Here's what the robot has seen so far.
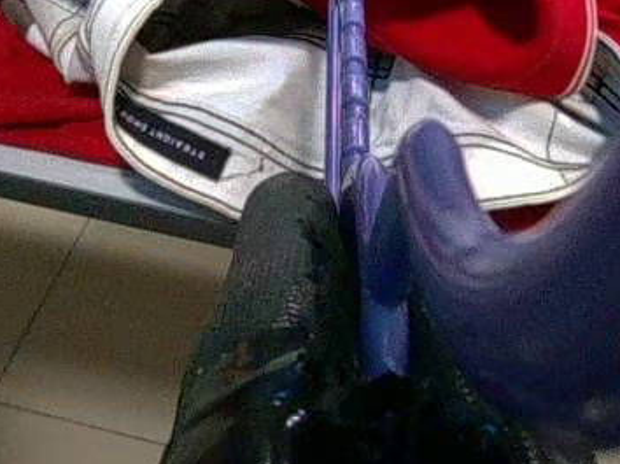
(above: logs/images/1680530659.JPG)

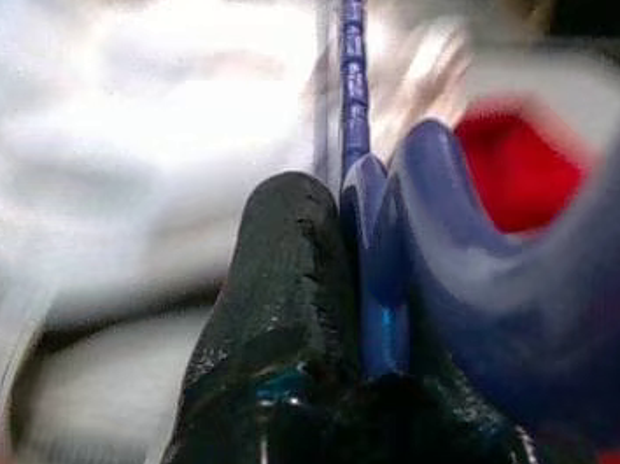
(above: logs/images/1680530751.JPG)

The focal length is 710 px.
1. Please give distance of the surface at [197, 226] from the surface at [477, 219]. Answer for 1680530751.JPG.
20.9 centimeters.
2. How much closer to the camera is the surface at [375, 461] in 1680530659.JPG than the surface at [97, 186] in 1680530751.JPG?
21.9 centimeters.
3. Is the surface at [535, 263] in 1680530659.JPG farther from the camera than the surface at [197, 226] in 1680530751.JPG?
No.
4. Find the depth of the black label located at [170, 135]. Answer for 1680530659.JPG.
26.9 centimeters.
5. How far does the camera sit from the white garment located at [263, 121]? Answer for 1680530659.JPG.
28.3 centimeters.
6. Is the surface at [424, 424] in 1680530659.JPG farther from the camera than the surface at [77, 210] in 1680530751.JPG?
No.
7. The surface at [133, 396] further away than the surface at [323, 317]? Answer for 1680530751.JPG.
Yes.
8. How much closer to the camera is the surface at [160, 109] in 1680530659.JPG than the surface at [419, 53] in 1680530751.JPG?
4.8 centimeters.
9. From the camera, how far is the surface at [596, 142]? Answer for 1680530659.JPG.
29.0 centimeters.
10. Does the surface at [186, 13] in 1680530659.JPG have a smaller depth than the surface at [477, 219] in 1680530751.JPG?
No.
